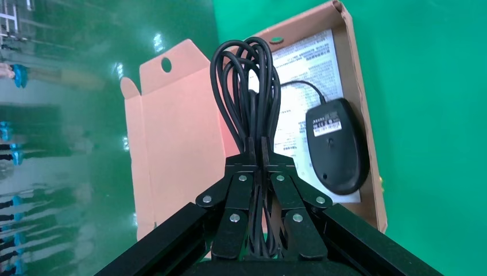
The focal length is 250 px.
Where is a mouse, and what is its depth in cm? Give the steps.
Position in the image: (336, 146)
Edge pixels: (327, 101), (348, 194)
Size in pixels = √((348 − 327)² + (194 − 101)²) = 95 px
Real size ≈ 10.1 cm
Distance from the camera = focal length × real size ÷ size in pixels = 250 × 10.1 ÷ 95 = 26.6 cm
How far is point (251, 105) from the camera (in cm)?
16.4
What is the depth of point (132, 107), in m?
0.460
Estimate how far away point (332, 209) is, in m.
0.101
